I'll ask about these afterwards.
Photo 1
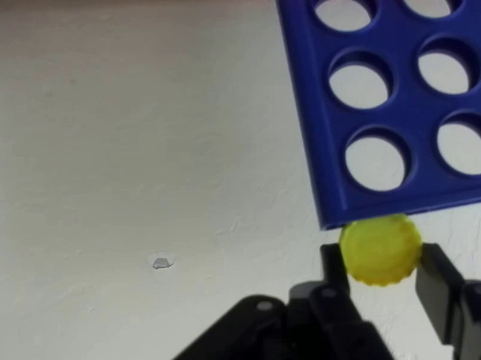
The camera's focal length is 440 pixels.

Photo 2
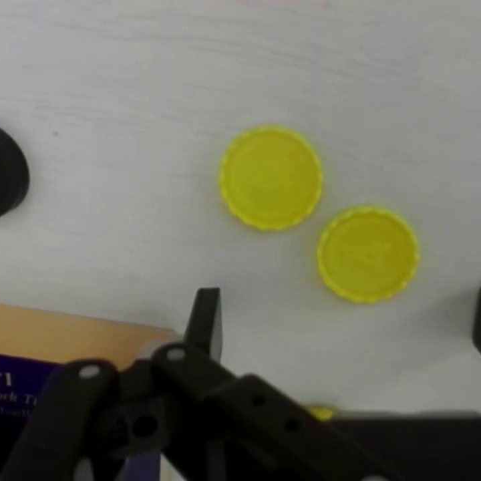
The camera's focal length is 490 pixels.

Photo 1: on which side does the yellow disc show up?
right
